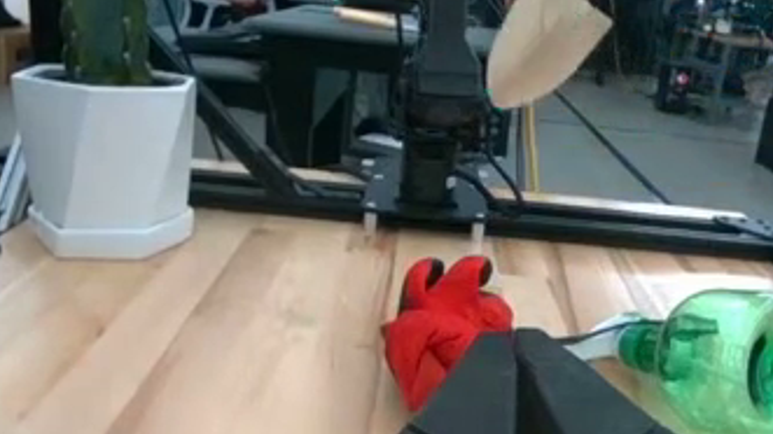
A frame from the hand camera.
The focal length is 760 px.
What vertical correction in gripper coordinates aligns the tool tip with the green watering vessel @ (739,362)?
The gripper should go 158 mm down.
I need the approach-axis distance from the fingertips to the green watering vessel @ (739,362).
270 mm ahead.
